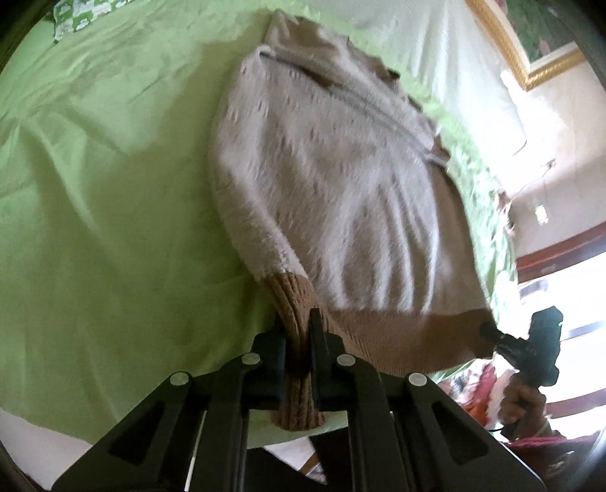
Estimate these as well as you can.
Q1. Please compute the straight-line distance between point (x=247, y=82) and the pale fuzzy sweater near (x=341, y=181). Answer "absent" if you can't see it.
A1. roughly 15.1 centimetres

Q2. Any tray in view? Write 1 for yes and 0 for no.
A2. 0

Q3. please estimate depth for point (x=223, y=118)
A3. roughly 16.5 centimetres

